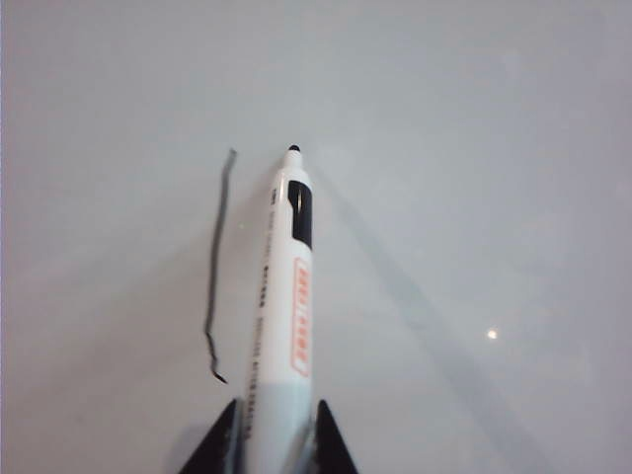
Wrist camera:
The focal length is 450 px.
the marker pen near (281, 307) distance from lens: 11 centimeters.
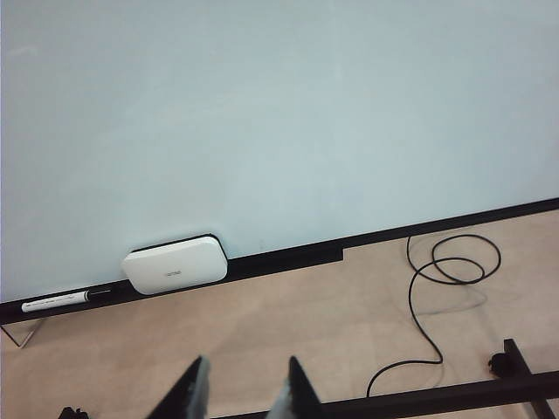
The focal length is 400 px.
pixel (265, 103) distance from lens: 41 centimeters.
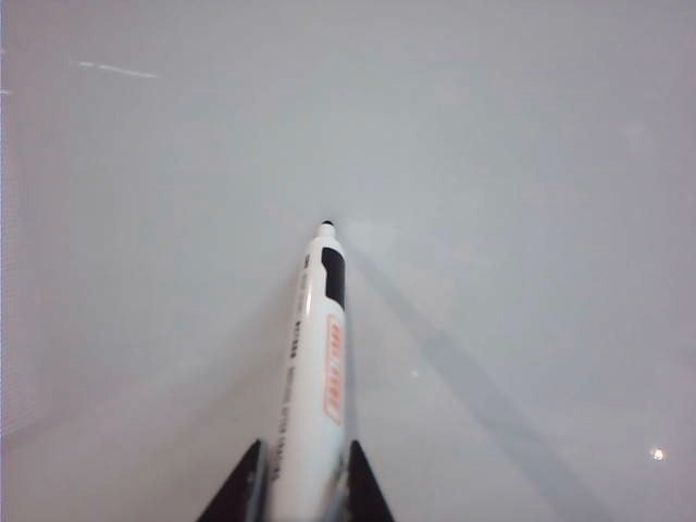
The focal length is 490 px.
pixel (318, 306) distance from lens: 16 centimeters.
